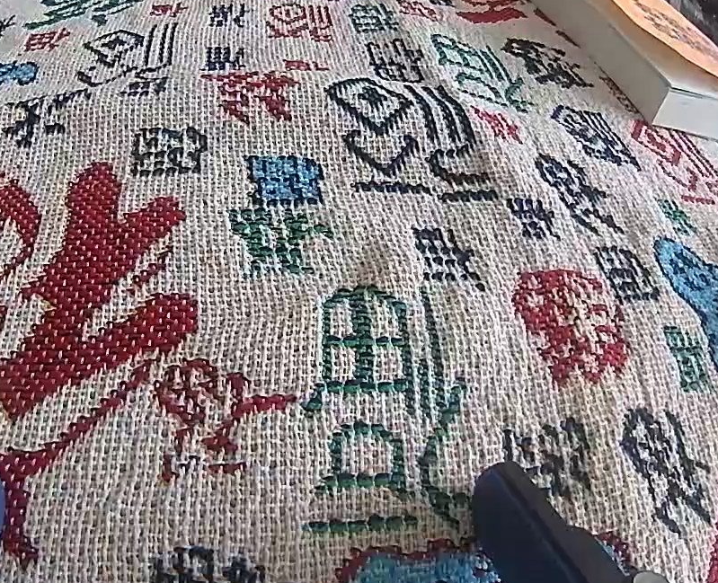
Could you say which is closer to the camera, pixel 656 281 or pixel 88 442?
pixel 88 442

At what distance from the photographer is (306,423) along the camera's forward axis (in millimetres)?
119

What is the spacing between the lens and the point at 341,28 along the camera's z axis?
0.24 metres

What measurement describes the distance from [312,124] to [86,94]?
0.08 m

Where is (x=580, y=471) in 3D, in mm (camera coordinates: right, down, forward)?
(56, 42, 123)

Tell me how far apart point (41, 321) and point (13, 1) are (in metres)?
0.24

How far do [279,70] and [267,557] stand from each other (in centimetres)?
16.0

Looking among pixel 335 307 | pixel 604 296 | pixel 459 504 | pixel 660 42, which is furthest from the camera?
pixel 660 42

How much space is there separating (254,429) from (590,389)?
0.09 meters

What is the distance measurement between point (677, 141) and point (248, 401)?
0.24 meters

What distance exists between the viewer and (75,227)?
14.2 centimetres

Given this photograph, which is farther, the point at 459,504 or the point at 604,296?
the point at 604,296

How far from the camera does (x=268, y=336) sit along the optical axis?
129 millimetres

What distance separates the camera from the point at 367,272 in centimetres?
14.9

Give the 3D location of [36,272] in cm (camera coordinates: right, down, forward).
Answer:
(-8.6, -0.6, 13.0)

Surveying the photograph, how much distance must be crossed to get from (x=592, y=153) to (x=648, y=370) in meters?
0.10

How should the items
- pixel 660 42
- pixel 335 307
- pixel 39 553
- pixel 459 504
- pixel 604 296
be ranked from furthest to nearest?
pixel 660 42
pixel 604 296
pixel 335 307
pixel 459 504
pixel 39 553

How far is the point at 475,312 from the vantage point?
0.14 m

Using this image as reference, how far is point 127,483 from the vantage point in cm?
10.2

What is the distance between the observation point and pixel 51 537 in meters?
0.09

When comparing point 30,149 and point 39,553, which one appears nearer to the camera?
point 39,553

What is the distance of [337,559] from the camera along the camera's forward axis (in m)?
0.10

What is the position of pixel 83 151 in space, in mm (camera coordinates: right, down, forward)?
(-88, -47, 161)
